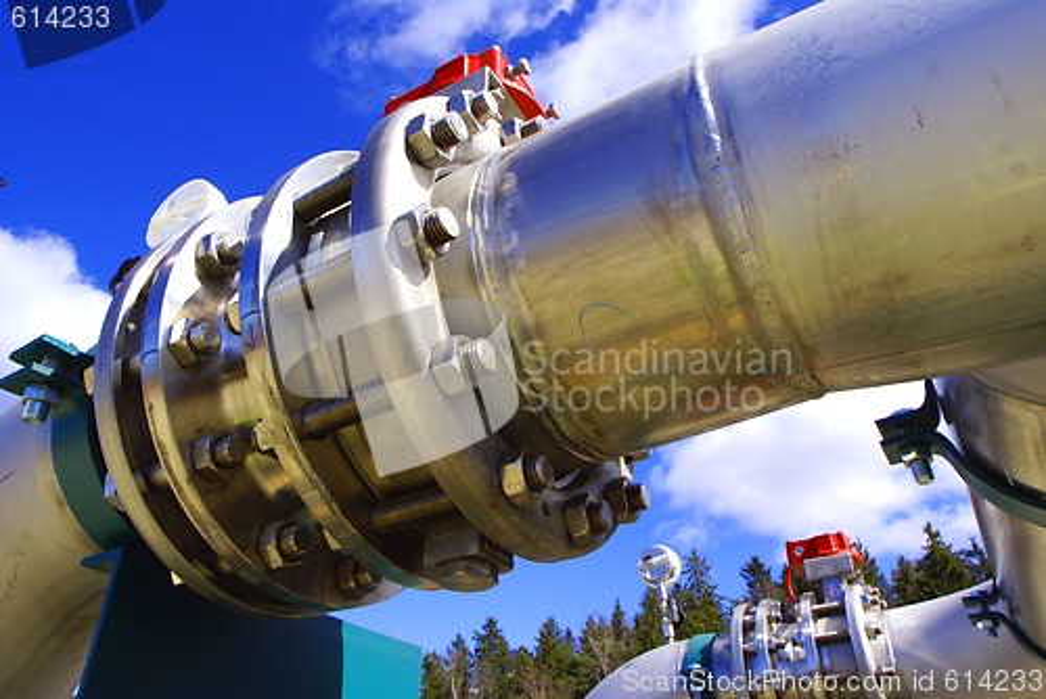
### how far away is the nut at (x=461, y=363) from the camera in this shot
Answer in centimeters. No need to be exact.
~83 centimeters

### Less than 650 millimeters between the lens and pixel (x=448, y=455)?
No

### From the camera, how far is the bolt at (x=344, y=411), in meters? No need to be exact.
~0.88 meters

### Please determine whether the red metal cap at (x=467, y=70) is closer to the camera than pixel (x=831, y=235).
No

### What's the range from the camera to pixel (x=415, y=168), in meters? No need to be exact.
~0.92 meters

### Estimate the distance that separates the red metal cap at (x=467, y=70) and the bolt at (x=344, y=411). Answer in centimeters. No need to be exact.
~43 centimeters

